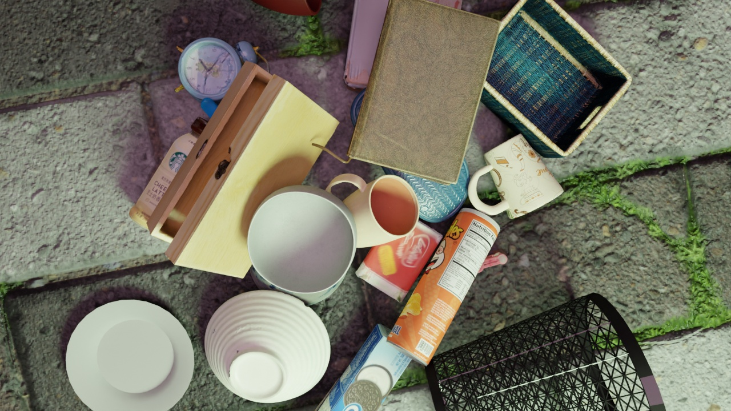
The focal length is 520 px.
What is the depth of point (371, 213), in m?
0.648
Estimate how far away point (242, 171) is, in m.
0.602
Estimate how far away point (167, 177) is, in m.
0.676
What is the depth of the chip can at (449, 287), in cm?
70.7
